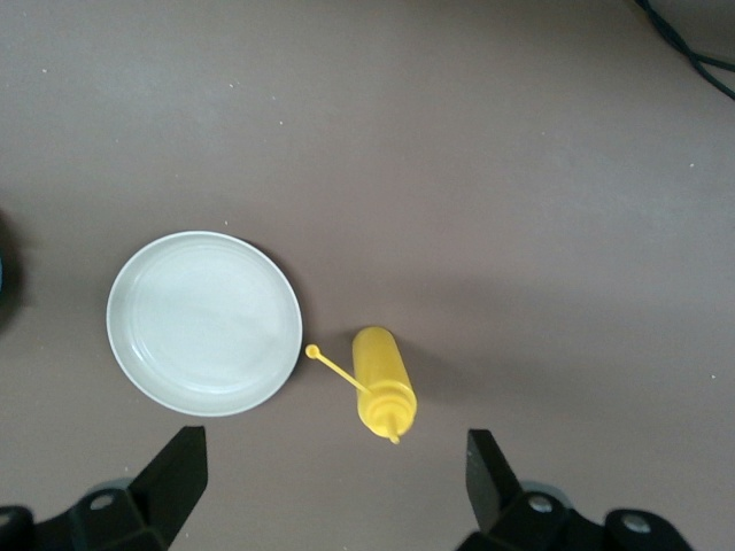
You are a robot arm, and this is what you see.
**Pixel column 364, row 214 from pixel column 144, row 247, distance? I need it in m.**
0.222m

**please estimate depth for pixel column 57, row 37
I need it in m.**
0.418m

**Taking 0.2m as the threshold, is pixel column 162, row 178 beyond it from the camera? Yes or no?**
yes

**I want to know how far pixel column 23, row 279 is from the camera. I need it in m.**
0.461m

**What's the depth of pixel column 172, row 51 in this frame? I need it in m.**
0.424m

**Not the pixel distance, the real one: how far is pixel column 172, row 51 from pixel column 57, row 37? I need it in m.**
0.107m

